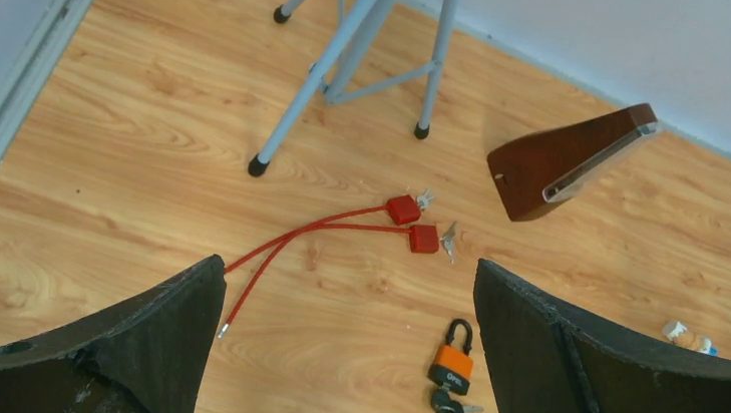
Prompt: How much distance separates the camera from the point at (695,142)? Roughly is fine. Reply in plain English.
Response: About 831 mm.

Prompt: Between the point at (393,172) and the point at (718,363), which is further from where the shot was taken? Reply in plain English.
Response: Probably the point at (393,172).

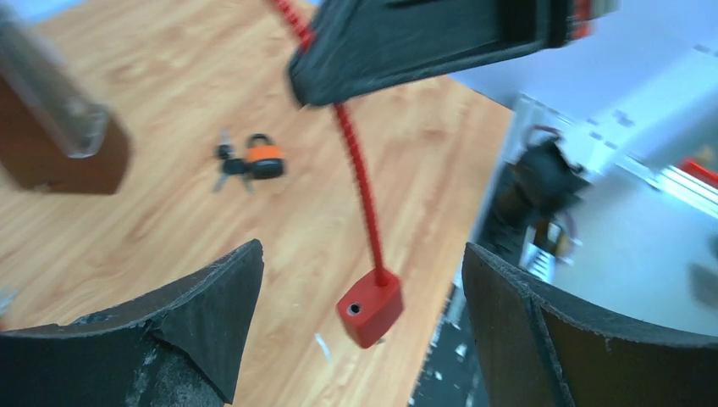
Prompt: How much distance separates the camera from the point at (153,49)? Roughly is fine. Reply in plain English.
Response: About 562 mm.

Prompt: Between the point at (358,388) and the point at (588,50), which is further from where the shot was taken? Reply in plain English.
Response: Probably the point at (588,50).

